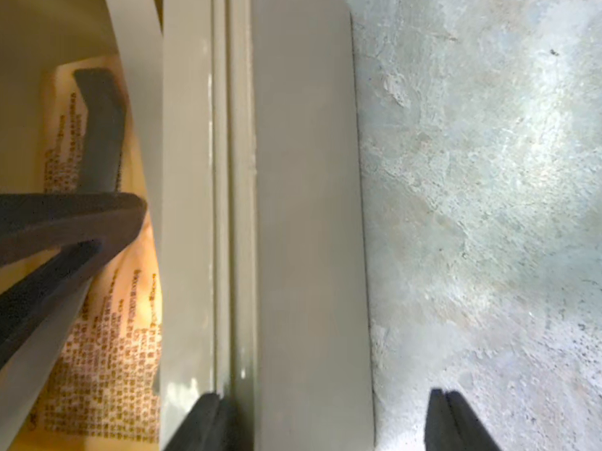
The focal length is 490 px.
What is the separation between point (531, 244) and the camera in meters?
0.155

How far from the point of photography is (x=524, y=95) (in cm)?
15.4

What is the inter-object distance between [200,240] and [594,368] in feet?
0.404

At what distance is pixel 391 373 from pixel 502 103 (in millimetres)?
92

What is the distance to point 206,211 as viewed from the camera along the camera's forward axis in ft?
0.323

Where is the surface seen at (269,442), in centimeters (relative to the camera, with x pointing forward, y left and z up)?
(10.3, 0.6, -3.8)

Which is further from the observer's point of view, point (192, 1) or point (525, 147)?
point (525, 147)

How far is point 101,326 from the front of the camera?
6.03 inches

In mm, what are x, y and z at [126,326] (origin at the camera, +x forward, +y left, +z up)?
(150, 50, -26)

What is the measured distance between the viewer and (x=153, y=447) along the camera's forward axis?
14.2 centimetres

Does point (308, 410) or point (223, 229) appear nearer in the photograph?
point (223, 229)

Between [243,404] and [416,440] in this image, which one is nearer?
[243,404]

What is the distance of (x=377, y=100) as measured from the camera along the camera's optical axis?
0.173m

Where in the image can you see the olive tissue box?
(306, 161)

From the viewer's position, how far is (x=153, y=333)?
5.77 inches

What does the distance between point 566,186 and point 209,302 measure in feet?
0.382

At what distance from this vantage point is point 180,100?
10.2 centimetres

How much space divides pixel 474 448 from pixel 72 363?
0.119 m
